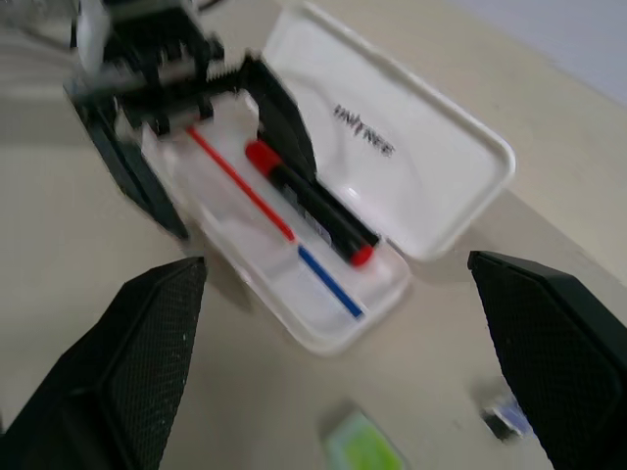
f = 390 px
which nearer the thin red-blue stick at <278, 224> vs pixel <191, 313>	pixel <191, 313>
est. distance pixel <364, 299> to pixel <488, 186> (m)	0.107
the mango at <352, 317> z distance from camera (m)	not in this picture
